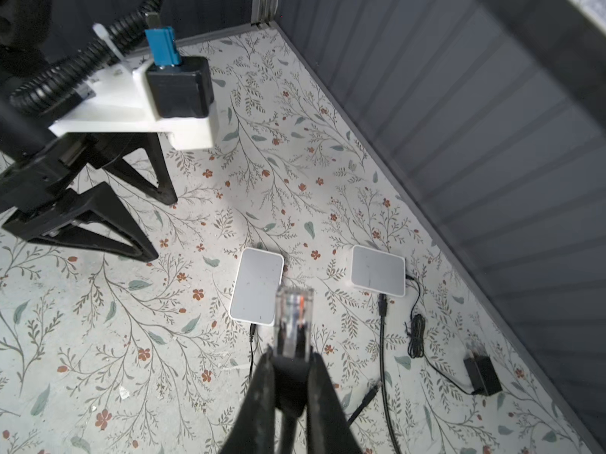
(1) How far back from the lens is point [238, 381]? Answer in cm.
Solution: Point [238, 381] sits about 35.9cm away.
(2) Estimate the distance between the camera and point [121, 345]. Answer in cm.
Solution: Estimated at 33.5cm.
(3) Give me the depth of point [327, 336]. Answer in cm.
Solution: Maybe 41.4cm.
